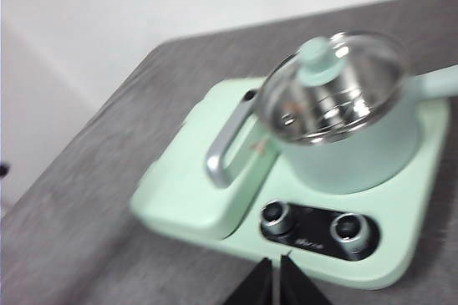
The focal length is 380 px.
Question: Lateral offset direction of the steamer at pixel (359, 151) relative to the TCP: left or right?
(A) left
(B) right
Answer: B

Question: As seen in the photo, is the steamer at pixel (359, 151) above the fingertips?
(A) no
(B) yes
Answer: B

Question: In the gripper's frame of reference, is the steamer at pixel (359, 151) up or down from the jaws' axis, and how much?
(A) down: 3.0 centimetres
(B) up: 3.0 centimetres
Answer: A

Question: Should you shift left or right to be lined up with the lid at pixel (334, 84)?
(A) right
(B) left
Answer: A

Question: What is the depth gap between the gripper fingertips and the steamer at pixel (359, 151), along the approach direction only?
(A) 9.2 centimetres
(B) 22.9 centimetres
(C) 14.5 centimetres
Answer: B

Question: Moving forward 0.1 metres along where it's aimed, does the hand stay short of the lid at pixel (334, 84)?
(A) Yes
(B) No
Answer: A

